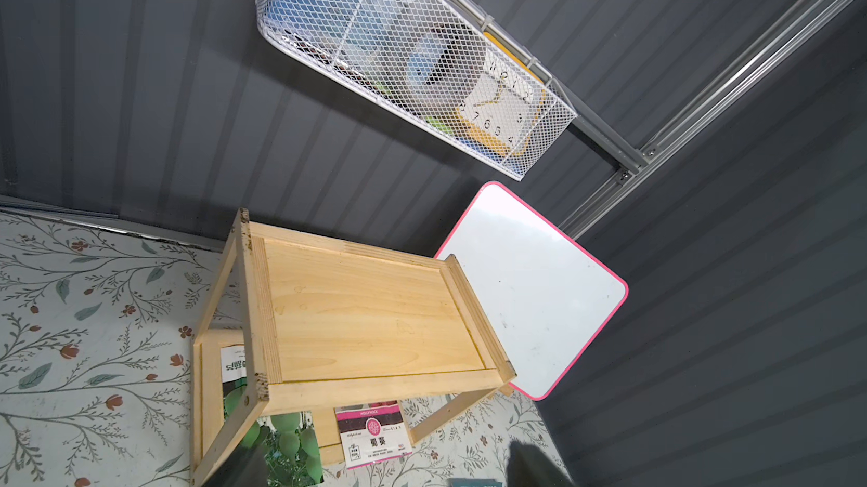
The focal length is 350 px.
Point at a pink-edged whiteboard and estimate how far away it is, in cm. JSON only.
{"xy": [550, 294], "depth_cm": 65.8}
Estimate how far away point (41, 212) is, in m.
0.48
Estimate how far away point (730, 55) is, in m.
0.61
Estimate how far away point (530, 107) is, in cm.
48.5
